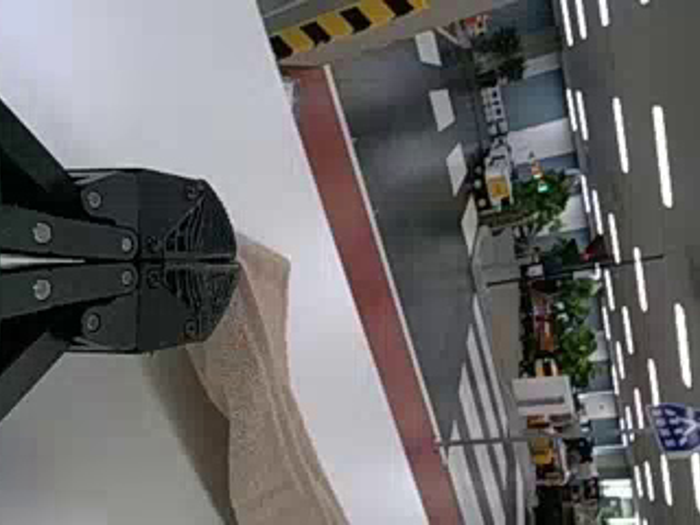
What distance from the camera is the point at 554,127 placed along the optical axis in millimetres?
12009

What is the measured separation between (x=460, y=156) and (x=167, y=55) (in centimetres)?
793.7

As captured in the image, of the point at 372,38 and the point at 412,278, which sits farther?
the point at 412,278

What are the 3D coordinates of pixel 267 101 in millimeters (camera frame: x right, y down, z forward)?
(-91, -181, 543)

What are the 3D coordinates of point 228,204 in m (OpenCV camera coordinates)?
(-0.111, -0.054, 0.452)

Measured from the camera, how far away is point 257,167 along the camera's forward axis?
1.655 ft

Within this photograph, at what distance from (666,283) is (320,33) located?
6714 mm

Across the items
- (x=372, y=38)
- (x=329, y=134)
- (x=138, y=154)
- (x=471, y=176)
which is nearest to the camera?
(x=138, y=154)

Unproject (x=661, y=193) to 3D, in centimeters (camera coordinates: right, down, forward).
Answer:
(411.1, -91.2, 583.8)

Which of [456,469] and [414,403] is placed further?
[456,469]

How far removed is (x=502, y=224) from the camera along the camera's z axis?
861.6 centimetres

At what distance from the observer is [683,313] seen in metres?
5.94

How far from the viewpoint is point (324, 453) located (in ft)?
1.71

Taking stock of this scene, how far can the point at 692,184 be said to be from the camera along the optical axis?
474.9cm

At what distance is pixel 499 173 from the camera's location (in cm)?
843.5

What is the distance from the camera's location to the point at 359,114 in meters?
3.48

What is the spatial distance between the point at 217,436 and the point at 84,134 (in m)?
0.24

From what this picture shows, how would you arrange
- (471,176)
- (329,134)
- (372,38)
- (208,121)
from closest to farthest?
(208,121), (372,38), (329,134), (471,176)

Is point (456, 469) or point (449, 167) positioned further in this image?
point (449, 167)

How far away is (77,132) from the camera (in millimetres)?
328

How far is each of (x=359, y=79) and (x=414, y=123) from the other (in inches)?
62.27

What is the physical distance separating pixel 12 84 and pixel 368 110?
11.752ft

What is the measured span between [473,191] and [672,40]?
14.456ft
